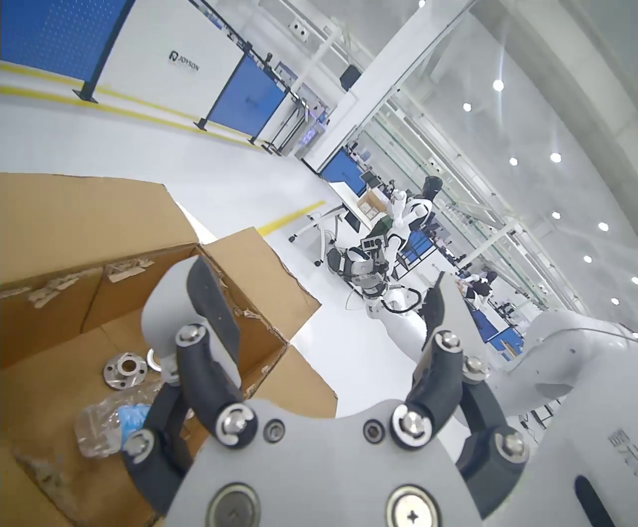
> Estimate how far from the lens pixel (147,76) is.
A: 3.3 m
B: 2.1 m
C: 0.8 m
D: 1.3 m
B: 2.1 m
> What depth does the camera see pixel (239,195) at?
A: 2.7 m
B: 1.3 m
A: 2.7 m
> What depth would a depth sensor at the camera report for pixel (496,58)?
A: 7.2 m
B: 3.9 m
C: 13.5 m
B: 3.9 m
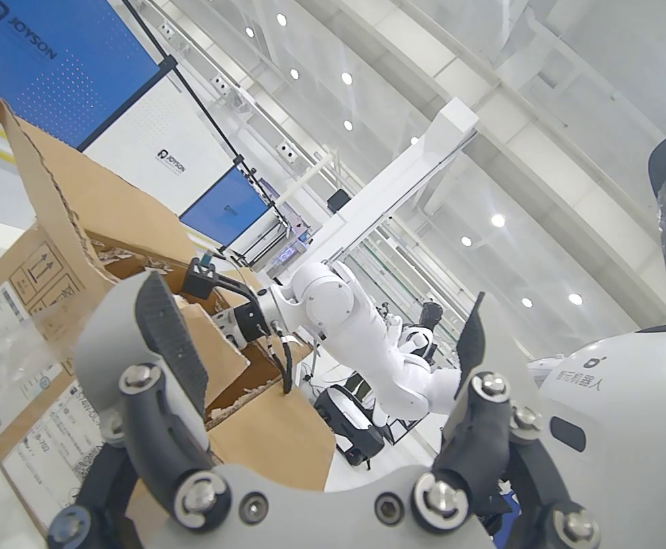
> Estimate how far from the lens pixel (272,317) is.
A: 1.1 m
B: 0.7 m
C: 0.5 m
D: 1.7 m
C: 0.5 m
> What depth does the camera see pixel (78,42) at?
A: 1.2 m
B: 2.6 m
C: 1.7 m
C: 1.7 m
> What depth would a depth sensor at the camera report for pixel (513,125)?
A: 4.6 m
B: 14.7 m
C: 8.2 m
A: 4.6 m
